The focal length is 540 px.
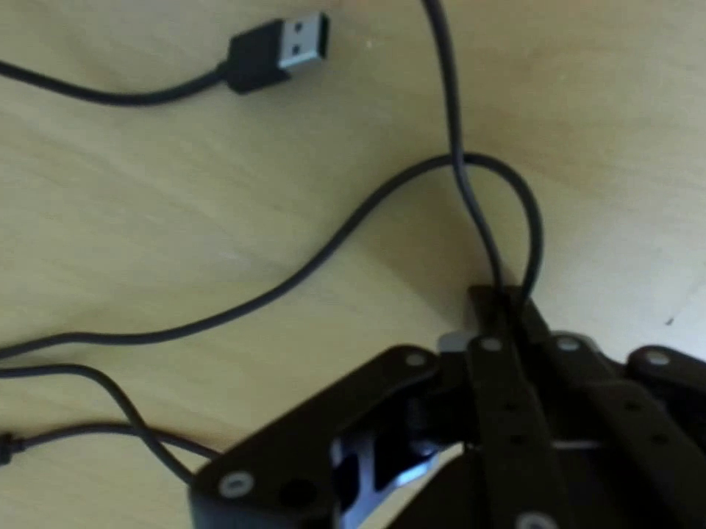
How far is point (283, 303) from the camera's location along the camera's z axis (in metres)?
0.177

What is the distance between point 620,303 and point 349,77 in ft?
0.358

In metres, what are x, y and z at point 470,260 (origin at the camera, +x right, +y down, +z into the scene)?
(0.037, -0.001, 0.166)

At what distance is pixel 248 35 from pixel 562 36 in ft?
0.271

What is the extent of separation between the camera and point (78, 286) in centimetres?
18.1

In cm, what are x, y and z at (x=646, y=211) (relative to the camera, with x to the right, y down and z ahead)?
(8.7, -1.6, 15.5)

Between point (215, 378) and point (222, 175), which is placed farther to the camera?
point (215, 378)

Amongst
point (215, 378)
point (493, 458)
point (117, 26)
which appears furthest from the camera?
point (215, 378)

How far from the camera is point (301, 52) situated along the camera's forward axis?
0.450 ft

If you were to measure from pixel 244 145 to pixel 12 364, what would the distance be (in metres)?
0.115

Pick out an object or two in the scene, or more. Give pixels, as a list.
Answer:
- cable (297, 278)

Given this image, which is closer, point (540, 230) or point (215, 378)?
point (540, 230)

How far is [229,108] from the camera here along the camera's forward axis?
0.155m

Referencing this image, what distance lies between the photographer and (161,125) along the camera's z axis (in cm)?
15.8

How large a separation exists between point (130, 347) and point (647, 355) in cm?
15.8

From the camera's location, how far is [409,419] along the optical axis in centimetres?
11.9

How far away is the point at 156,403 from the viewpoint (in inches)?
7.71

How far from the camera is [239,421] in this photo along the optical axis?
196mm
